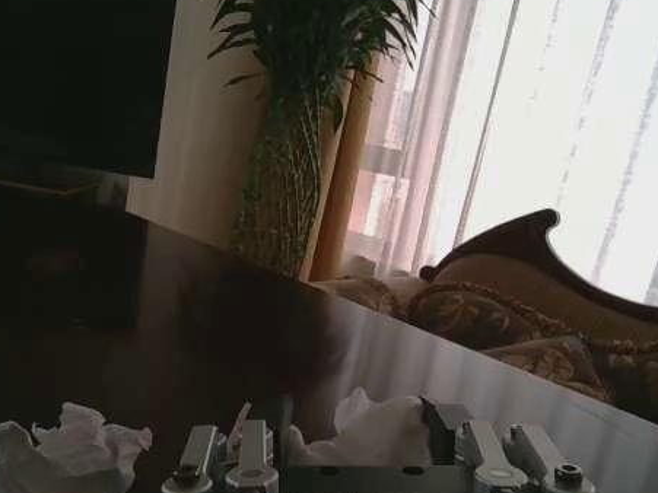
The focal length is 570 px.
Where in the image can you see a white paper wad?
(365, 433)

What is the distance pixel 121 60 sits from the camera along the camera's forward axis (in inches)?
85.78

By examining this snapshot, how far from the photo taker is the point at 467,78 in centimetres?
239.1

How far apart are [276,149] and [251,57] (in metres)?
0.951

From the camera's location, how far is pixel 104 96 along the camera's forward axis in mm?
2192

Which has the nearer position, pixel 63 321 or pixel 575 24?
pixel 63 321

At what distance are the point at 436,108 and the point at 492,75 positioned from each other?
27.7cm

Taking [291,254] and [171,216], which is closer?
[291,254]

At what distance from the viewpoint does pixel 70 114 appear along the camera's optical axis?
2180 mm

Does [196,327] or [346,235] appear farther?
[346,235]

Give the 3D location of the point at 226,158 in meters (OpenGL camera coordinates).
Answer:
(-0.502, 0.430, -2.841)

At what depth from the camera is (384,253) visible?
2.655 meters

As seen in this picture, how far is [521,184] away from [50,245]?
1.999m

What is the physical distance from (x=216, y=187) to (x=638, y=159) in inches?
72.26

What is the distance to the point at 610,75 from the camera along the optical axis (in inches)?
79.80

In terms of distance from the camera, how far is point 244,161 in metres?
2.881

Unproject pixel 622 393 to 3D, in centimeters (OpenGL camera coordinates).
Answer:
(63.0, -31.5, -119.8)

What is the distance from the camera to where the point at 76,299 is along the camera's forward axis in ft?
1.242
